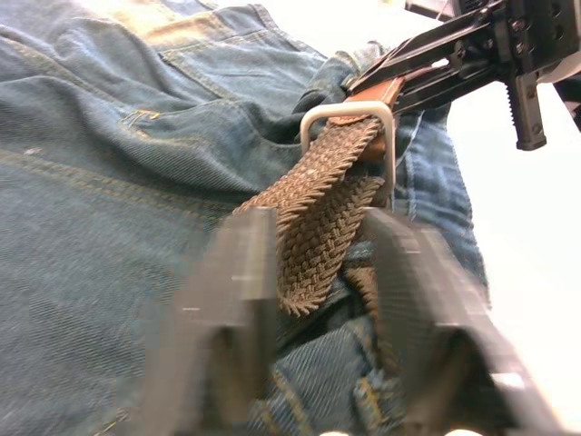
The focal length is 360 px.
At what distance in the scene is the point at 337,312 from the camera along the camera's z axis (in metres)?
0.15

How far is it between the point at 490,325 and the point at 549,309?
0.20m

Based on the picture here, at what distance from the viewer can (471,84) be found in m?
0.18

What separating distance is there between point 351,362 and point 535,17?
0.537 feet

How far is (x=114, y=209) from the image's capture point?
0.562 ft

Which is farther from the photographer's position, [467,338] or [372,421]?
[372,421]

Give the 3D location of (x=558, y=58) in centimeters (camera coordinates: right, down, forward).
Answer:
(11.8, -7.0, 15.5)

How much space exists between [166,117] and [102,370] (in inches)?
5.79

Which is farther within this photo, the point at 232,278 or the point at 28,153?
the point at 28,153

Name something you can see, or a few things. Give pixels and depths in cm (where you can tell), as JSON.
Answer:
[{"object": "buckle", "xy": [389, 150], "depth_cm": 16.2}, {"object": "braided belt", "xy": [312, 218]}]

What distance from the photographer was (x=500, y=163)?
32.8 centimetres

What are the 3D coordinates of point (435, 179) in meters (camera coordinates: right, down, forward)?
(0.092, -0.024, 0.225)

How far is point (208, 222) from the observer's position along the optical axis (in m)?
0.18

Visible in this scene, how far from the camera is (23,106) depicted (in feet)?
0.63

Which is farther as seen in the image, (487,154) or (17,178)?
(487,154)

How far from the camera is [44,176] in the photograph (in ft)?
0.57

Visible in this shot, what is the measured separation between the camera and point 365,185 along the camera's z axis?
173 millimetres
